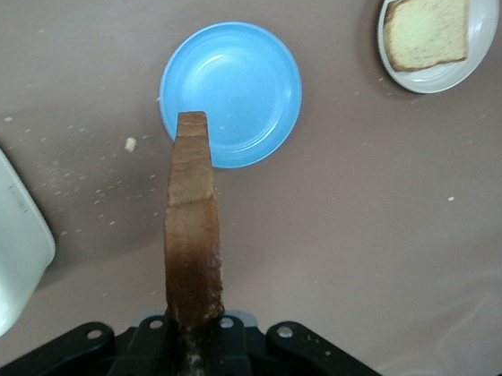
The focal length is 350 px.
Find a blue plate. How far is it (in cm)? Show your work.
Pixel: (232, 71)
Edge pixels: (173, 54), (291, 131)
Span in the image = √((291 − 173)² + (131 − 54)²) = 141 px
True span ≈ 19.9 cm
Distance from the camera = focal length × true span ÷ span in the image = 350 × 19.9 ÷ 141 = 49.4 cm
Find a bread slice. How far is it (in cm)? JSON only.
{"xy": [428, 21], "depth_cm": 50.1}
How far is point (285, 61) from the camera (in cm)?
48.4
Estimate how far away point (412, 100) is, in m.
0.561
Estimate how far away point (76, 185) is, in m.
0.491
